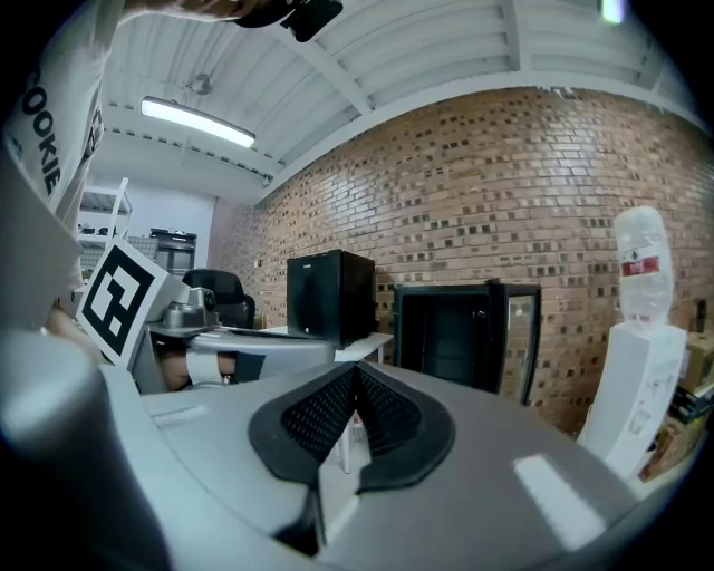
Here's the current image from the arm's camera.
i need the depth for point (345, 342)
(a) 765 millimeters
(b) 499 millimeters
(a) 765 millimeters
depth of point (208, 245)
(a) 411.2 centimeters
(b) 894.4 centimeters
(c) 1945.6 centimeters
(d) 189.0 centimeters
(a) 411.2 centimeters
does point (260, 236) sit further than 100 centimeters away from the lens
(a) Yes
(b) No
(a) Yes
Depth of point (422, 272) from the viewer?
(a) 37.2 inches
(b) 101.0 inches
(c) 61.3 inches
(a) 37.2 inches
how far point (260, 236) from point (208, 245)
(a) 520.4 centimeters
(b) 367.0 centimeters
(b) 367.0 centimeters
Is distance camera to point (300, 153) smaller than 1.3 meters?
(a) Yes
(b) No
(b) No
